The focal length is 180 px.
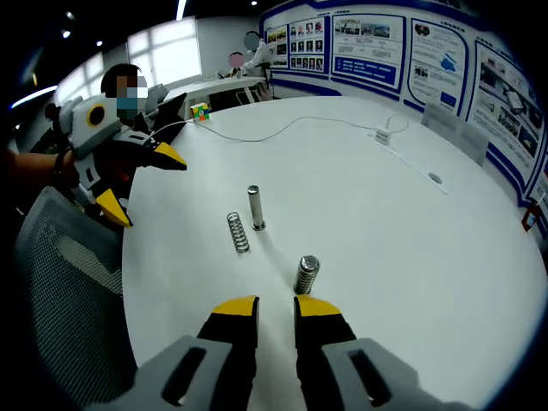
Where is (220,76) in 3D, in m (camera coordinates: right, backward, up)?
(-0.928, -2.491, 2.242)

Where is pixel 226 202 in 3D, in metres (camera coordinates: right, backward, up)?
(-0.068, -0.252, 0.004)

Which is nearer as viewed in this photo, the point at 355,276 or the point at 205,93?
the point at 355,276

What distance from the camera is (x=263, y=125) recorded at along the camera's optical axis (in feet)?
1.53

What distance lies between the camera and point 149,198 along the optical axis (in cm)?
27.0

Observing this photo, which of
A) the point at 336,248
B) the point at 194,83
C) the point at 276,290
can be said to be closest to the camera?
the point at 276,290

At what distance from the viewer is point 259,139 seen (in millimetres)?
398

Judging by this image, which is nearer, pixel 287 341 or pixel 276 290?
pixel 287 341

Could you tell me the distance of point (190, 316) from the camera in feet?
0.46

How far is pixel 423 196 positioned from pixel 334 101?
2.155 ft

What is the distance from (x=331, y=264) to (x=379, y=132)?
1.227 feet

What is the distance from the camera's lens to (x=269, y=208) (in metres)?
0.24

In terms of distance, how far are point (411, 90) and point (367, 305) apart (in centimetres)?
227.7

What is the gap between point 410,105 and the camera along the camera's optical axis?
4.576 ft

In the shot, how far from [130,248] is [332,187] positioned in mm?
315

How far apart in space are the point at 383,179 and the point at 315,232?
0.593 ft

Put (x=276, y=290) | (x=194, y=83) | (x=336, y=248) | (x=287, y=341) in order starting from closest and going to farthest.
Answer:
1. (x=287, y=341)
2. (x=276, y=290)
3. (x=336, y=248)
4. (x=194, y=83)

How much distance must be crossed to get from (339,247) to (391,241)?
0.07 meters

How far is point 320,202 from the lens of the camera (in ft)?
0.80

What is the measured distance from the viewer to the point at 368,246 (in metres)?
0.19

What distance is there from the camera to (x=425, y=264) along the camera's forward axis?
6.38 inches

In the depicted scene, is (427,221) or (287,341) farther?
(427,221)

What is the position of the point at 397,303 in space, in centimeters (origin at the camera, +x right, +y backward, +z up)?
(12.8, -13.7, -10.0)
